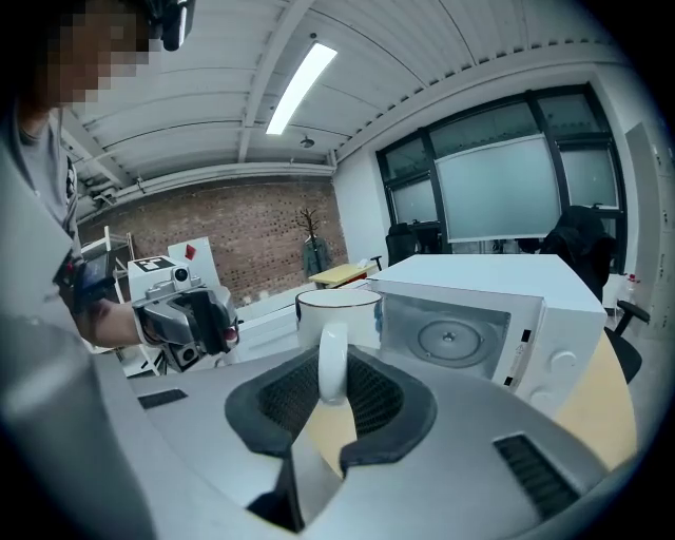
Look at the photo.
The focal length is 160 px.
Say which is nearer to the lens: the spot at (348,268) or the spot at (320,223).
spot at (348,268)

checking depth order, the spot at (436,283) or the spot at (406,274) nearer the camera?
spot at (436,283)

How far are the spot at (348,131) and the spot at (406,274) from each other in centimetres? A rough figure will do. Just the number.
306

The spot at (254,220) is how far from the camera in centimetres? A rough figure will do. Just the number.
257

Which is nearer to us in this shot, the spot at (348,131) or the spot at (348,198)?
spot at (348,131)

